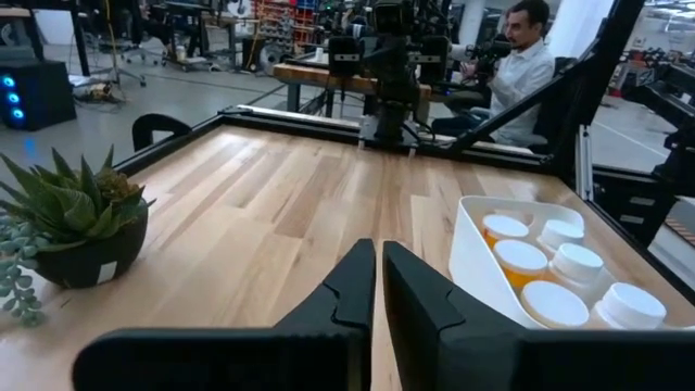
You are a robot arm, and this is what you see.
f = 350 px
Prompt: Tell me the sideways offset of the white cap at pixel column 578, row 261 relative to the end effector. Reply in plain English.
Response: About 19.2 cm right.

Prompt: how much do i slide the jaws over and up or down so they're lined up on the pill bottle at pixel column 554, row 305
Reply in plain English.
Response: Move the gripper 14.5 cm right and 11.3 cm down.

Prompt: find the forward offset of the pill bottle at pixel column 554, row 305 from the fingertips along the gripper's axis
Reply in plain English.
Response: 12.6 cm or so.

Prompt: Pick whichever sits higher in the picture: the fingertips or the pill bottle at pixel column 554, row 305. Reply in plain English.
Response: The fingertips are higher in the picture.

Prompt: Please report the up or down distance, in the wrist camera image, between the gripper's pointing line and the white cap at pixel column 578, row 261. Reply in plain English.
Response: About 10.4 cm down.

